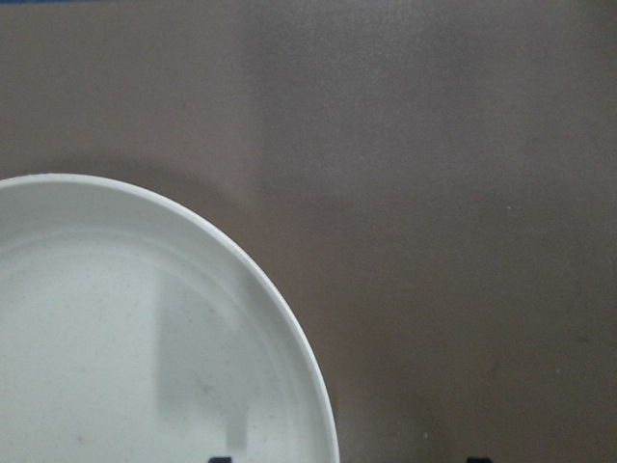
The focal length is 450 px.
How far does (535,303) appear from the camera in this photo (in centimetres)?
16.5

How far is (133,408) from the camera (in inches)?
6.92

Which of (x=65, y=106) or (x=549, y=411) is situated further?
(x=65, y=106)

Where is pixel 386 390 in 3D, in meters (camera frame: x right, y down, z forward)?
(0.029, 0.061, 0.169)

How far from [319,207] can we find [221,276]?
1.81 inches

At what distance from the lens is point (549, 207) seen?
167 millimetres

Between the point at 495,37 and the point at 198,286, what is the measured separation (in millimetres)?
150

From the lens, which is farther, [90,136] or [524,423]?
[90,136]

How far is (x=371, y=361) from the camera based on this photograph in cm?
17.0

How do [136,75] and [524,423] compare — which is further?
[136,75]

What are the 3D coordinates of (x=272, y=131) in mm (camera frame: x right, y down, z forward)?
(-15, -39, 178)

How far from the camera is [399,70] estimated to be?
175 millimetres

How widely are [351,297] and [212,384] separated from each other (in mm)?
64

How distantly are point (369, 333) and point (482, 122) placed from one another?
0.301 feet

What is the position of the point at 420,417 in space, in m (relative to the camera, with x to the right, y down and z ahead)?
(0.042, 0.070, 0.167)

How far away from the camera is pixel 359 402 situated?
16.9cm

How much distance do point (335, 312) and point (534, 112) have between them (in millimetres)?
107

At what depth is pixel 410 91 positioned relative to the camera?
17.4 cm

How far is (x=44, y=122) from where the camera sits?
7.39 inches

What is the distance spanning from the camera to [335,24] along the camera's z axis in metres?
0.178

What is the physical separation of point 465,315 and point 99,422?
5.85 inches
